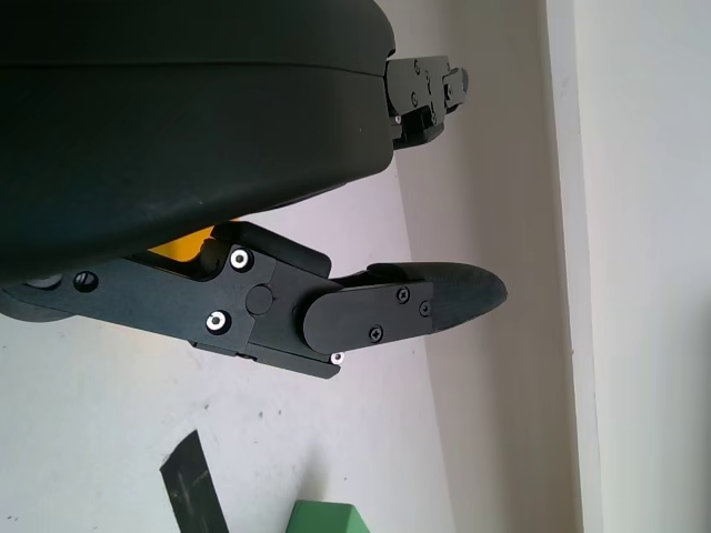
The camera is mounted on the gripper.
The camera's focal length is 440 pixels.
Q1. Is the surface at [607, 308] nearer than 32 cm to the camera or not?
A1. No.

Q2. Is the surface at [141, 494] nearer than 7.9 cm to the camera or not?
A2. No.

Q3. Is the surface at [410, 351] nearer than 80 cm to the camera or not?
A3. Yes.

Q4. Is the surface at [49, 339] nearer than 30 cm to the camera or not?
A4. Yes.

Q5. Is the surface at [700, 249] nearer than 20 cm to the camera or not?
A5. No.

